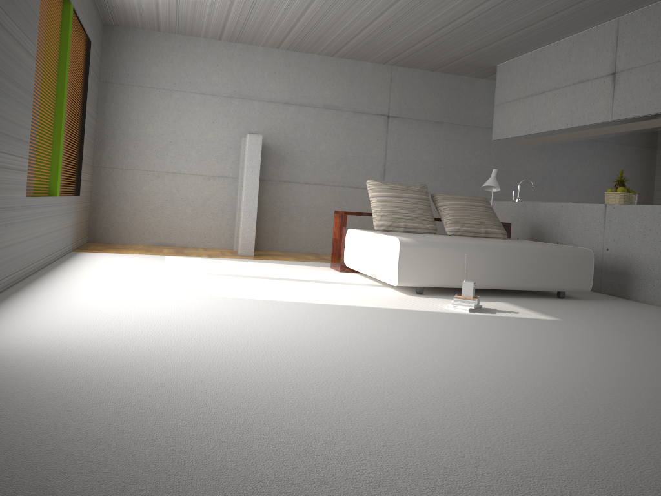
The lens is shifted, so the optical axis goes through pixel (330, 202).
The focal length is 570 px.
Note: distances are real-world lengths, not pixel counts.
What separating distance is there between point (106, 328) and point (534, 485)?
238 centimetres

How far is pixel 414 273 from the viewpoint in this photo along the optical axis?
5.21 m

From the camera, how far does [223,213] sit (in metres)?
8.67

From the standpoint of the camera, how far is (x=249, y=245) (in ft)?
25.7

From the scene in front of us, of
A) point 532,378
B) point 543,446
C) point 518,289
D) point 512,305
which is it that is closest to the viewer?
point 543,446

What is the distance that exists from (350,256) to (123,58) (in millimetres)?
4587

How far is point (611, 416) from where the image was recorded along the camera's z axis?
2305 mm

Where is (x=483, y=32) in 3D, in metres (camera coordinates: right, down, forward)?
(1.98, -2.19, 7.37)

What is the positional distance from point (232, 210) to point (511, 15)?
15.6 feet

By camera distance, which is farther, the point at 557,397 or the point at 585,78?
the point at 585,78

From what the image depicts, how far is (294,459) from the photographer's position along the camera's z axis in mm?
1710

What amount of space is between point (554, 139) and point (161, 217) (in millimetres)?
5870

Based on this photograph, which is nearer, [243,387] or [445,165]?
[243,387]

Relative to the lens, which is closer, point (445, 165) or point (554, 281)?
point (554, 281)

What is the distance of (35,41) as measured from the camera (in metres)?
4.37

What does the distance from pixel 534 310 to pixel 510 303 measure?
1.08 ft

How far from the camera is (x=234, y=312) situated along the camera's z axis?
385 centimetres

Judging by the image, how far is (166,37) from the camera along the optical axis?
8.42 m

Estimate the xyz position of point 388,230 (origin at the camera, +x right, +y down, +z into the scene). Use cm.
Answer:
(67, 32, 650)

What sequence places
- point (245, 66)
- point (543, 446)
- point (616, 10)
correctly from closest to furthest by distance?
point (543, 446) < point (616, 10) < point (245, 66)

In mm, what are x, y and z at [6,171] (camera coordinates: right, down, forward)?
(-2197, -209, 3872)

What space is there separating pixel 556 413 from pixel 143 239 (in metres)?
7.09

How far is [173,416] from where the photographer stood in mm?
1972
